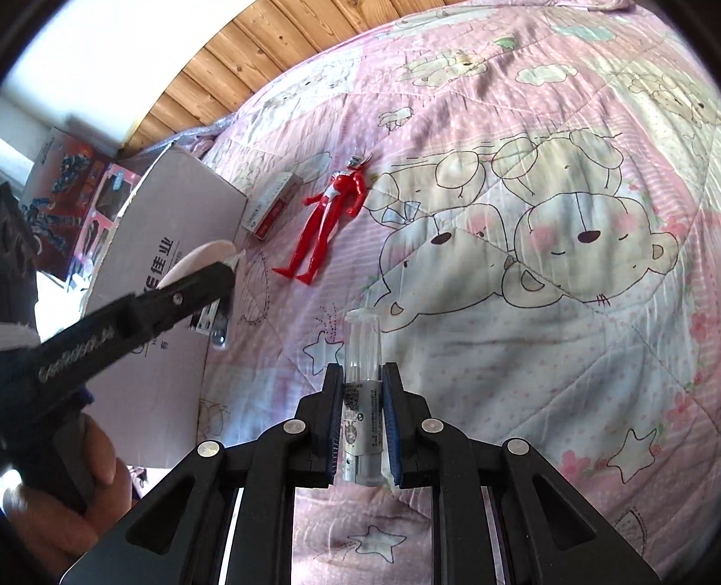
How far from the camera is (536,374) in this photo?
0.345 feet

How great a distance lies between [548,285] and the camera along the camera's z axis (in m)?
0.12

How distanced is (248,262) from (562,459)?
0.28 m

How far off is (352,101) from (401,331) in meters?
0.28

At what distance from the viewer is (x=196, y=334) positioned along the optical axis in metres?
0.23

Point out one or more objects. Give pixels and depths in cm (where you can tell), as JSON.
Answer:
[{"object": "clear-capped silver tube", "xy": [361, 361]}, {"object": "small grey-and-red carton", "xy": [270, 208], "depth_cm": 24.3}]

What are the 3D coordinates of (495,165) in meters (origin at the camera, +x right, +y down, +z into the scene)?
(0.088, -0.084, 0.157)

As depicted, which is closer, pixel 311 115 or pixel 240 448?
pixel 240 448

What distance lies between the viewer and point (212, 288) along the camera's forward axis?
13.0 cm

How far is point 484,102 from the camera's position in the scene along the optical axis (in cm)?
18.2

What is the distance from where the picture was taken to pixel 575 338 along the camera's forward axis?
0.10 meters

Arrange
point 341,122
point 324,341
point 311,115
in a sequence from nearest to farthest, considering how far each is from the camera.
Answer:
point 324,341 → point 341,122 → point 311,115

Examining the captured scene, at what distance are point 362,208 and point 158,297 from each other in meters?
0.15

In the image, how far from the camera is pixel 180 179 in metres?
0.22

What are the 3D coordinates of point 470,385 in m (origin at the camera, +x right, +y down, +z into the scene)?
(0.051, 0.043, 0.120)

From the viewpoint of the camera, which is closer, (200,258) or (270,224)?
(200,258)

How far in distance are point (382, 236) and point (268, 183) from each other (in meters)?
0.19

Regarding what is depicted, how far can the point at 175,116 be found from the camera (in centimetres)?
52.9
